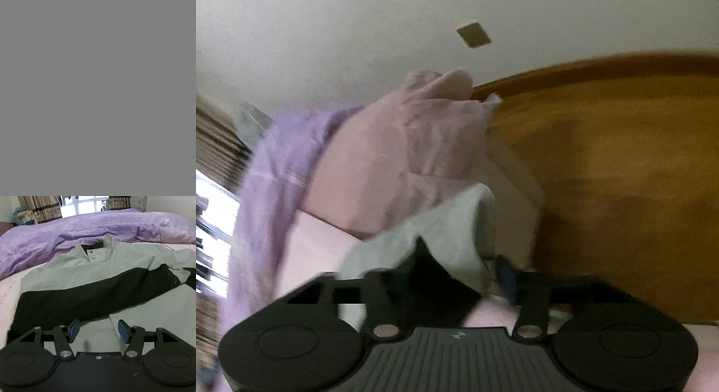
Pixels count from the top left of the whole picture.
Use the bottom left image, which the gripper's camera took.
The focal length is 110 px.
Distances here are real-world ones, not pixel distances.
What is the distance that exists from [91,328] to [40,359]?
152 millimetres

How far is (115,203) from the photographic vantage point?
1.732 meters

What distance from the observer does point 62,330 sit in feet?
0.316

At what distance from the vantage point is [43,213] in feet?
4.962

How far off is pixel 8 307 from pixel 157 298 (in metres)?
0.411

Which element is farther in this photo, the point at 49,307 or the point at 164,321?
the point at 49,307

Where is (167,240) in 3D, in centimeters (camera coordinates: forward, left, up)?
(42.4, -33.7, 26.0)

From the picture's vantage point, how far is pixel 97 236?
1.445 ft

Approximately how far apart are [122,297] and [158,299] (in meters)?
0.085

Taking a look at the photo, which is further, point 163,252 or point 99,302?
point 163,252

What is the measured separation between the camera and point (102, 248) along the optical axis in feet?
1.239

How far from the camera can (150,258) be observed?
297 mm

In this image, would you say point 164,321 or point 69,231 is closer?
point 164,321

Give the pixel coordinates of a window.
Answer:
(81, 205)

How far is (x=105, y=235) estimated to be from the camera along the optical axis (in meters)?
0.441

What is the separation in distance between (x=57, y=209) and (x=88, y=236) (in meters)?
1.947

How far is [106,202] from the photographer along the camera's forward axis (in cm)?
203.9

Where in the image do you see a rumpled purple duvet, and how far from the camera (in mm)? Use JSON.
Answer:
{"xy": [51, 235], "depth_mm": 526}

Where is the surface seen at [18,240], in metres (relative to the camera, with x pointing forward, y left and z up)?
(0.549, 0.531, 0.358)
